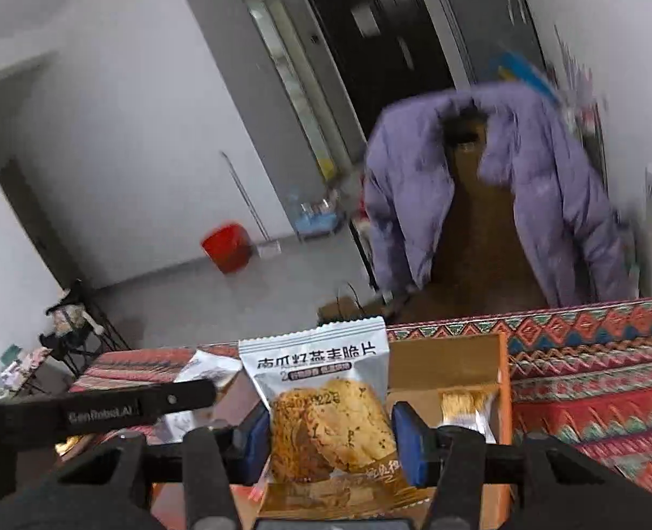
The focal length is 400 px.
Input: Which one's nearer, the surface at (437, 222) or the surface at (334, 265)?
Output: the surface at (437, 222)
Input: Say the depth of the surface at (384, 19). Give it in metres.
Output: approx. 3.78 m
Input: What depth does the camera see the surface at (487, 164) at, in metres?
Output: approx. 0.89 m
